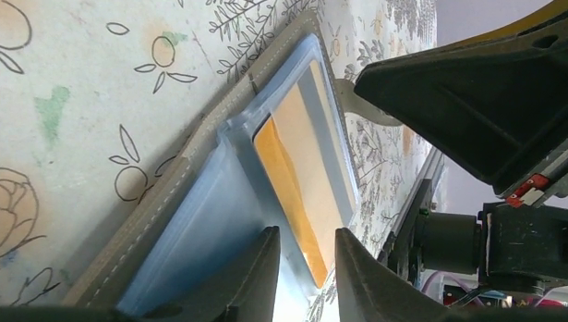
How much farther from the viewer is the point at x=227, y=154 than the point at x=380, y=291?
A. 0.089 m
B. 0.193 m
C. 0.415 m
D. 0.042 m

D

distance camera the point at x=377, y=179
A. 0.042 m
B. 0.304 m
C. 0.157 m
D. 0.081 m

B

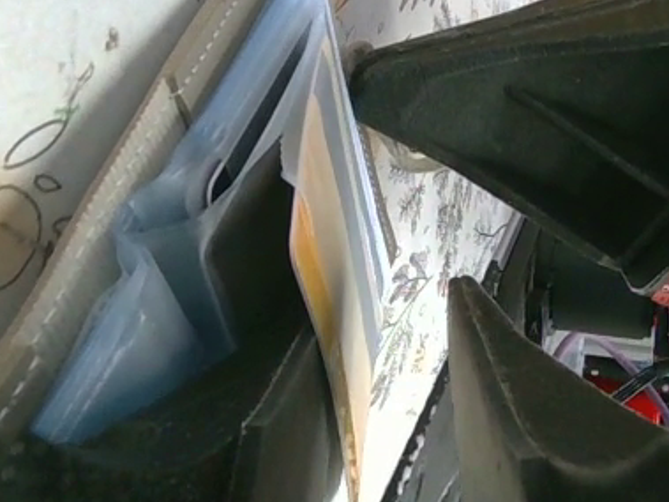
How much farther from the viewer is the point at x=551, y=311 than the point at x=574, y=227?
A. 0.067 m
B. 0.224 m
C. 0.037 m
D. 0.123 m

B

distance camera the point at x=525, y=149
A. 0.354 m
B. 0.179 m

B

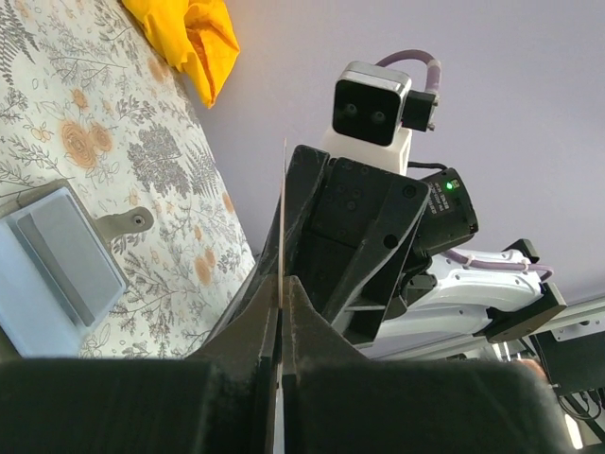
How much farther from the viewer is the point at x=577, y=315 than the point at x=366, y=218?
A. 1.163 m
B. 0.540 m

B

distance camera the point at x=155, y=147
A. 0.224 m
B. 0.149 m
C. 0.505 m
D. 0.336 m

C

